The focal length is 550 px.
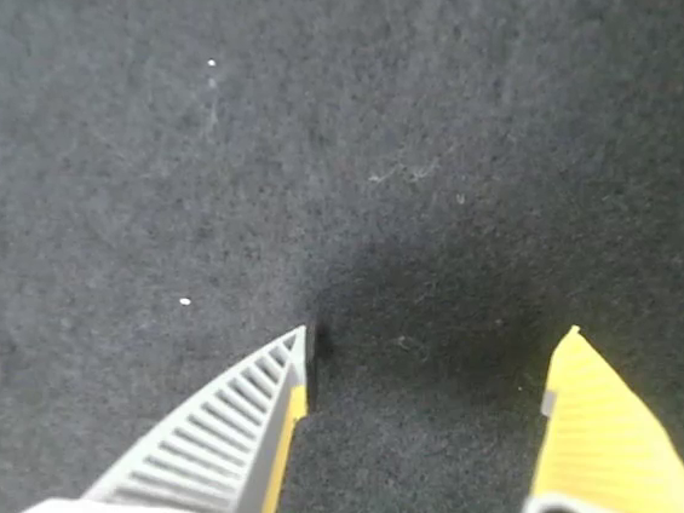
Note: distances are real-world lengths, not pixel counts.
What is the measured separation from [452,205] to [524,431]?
5.8cm

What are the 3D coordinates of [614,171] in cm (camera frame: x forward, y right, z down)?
(11.2, 5.5, -1.7)

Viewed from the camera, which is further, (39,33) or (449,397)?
(449,397)

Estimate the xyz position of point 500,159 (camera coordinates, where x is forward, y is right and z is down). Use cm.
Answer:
(11.2, 3.2, -2.0)

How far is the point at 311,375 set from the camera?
0.377 feet

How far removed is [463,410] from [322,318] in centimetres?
4.0

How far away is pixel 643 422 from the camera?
9.3 cm

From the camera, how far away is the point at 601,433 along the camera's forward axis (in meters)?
0.09

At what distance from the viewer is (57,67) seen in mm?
109

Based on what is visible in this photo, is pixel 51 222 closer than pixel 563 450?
No

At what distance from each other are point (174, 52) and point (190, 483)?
0.08 m

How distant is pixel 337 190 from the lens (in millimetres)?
114

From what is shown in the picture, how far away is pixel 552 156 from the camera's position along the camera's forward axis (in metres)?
0.11

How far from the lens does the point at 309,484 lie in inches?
5.36

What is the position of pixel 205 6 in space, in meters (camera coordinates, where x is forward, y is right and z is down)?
(0.105, -0.026, -0.047)

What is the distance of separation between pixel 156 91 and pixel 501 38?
6.8 centimetres

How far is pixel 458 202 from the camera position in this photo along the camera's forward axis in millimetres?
114

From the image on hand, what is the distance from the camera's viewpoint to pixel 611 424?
94 mm

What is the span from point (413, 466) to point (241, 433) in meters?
0.06

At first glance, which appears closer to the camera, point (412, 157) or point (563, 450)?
point (563, 450)
